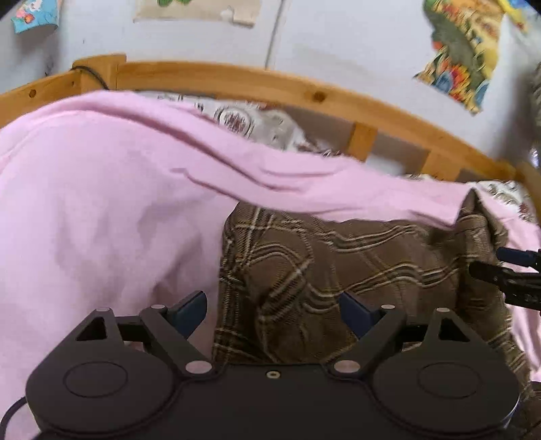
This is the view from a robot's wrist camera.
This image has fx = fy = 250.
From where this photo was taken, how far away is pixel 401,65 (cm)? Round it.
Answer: 40 centimeters
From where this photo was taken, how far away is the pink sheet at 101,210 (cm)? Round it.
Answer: 16 centimeters
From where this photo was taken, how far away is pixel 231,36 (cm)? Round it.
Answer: 37 centimeters
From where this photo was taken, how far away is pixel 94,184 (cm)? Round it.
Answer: 16 centimeters
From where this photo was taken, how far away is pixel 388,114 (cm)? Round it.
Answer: 41 centimeters
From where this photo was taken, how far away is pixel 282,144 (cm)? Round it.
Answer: 39 centimeters
